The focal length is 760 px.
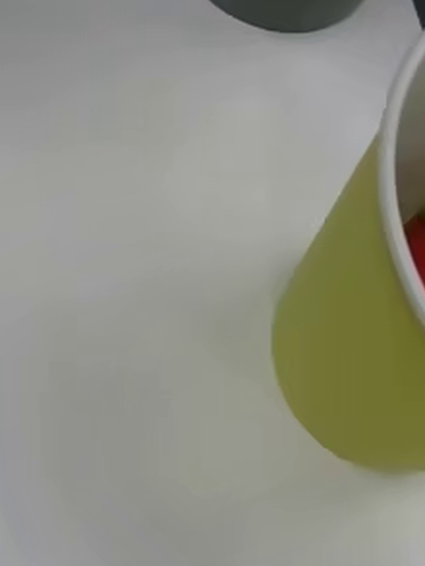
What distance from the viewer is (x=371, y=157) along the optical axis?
299 mm

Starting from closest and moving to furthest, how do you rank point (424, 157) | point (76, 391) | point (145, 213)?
point (424, 157) → point (76, 391) → point (145, 213)

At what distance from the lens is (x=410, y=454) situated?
379 millimetres

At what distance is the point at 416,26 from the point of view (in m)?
0.604

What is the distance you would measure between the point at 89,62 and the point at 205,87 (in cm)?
8.2

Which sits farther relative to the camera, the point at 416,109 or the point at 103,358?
the point at 103,358

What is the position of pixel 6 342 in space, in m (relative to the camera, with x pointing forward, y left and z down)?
(0.458, 0.126, 0.037)

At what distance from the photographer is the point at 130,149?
521 mm

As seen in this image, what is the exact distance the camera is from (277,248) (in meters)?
0.518

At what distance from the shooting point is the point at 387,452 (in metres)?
0.405

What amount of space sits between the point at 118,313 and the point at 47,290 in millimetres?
47

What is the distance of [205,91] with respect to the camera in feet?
1.798

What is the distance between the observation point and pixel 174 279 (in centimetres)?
49.6

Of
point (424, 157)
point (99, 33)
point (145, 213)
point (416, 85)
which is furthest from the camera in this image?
point (99, 33)

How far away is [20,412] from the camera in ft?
1.460

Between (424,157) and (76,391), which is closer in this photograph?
(424,157)

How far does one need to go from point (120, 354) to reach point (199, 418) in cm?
6.3

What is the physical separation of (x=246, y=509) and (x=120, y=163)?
24.0 cm

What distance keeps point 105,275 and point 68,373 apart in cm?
6.9

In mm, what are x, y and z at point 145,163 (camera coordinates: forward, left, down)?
(520, 45, -79)

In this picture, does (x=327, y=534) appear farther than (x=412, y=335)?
Yes

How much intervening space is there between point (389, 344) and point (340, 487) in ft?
0.662

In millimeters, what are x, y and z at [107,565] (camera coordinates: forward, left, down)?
(426, 61, 164)
